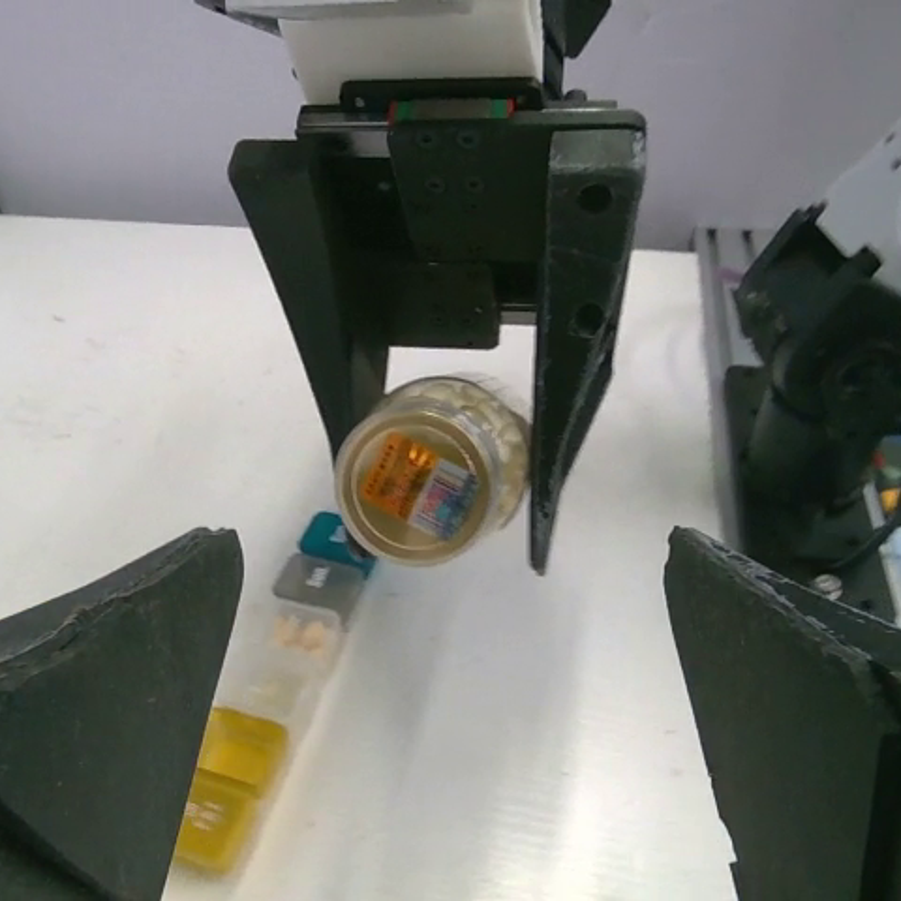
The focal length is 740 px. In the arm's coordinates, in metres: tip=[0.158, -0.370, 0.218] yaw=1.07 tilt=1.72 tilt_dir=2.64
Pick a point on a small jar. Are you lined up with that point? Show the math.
Small jar: pixel (432, 470)
Going straight down, the gripper lands at: (476, 887)
Offset right in the picture ≈ -0.005 m
Offset up in the picture ≈ 0.028 m
Picture right, in the arm's axes = (cos(yaw), sin(yaw)) = (cos(1.07), sin(1.07)) = (0.480, 0.877)
Picture up, in the arm's axes = (-sin(yaw), cos(yaw)) = (-0.877, 0.480)
Move = offset right × picture right + offset up × picture up = -0.005 × (0.480, 0.877) + 0.028 × (-0.877, 0.480) = (-0.027, 0.009) m
Goal = tip + move = (0.158, -0.370) + (-0.027, 0.009) = (0.131, -0.361) m
Length of the move = √((-0.027)² + 0.009²) = 0.028 m
Lined up (within 0.02 m)? 0.028 ≥ 0.02, so no
